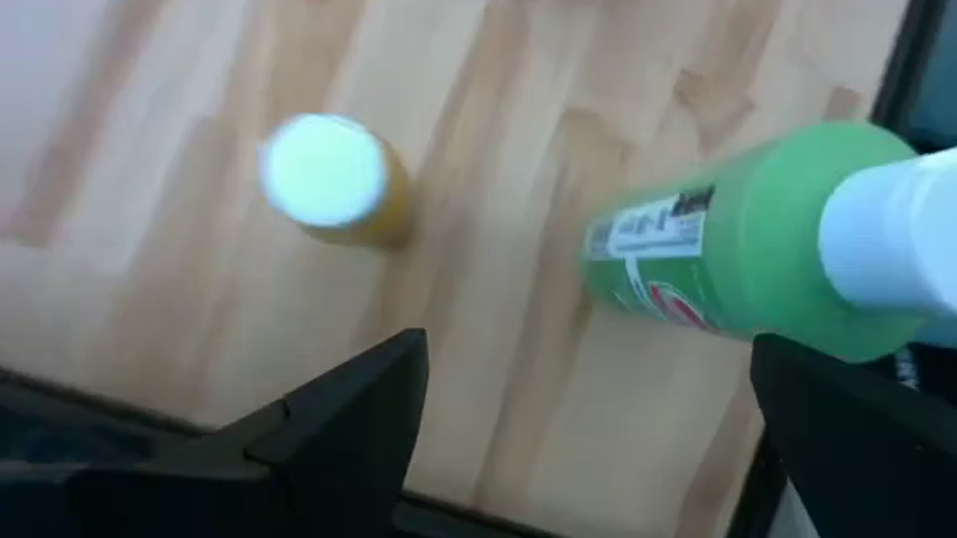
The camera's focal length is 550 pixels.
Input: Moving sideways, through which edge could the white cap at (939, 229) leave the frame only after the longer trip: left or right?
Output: left
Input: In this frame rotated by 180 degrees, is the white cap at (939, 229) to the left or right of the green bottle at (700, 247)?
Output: left
